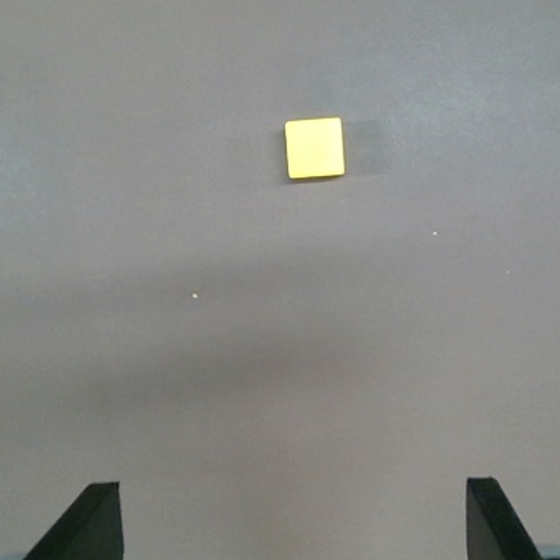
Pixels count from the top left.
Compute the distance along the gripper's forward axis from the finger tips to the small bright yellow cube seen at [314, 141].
Approximately 372 mm.

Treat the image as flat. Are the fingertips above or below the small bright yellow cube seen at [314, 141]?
Below.

